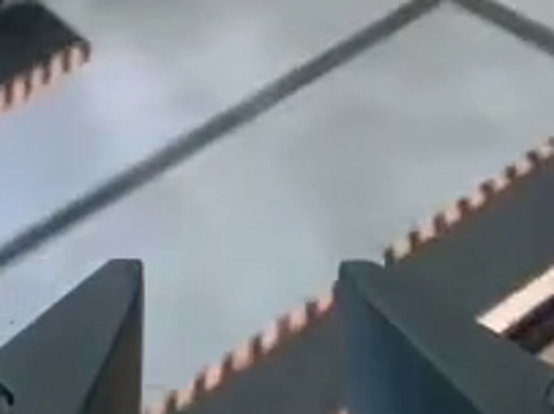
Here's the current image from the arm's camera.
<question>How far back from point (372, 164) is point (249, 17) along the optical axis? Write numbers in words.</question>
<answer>fifty-one centimetres</answer>
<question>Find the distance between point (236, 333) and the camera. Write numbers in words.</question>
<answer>one hundred seventy-seven centimetres</answer>
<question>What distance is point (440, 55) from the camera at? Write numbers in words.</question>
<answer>two hundred twenty-seven centimetres</answer>
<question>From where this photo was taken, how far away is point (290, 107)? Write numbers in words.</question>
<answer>two hundred twenty-three centimetres</answer>
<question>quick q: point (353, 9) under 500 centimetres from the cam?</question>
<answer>yes</answer>
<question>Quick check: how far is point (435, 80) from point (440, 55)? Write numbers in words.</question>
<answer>ten centimetres</answer>
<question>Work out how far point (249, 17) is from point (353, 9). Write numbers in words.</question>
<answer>thirty centimetres</answer>
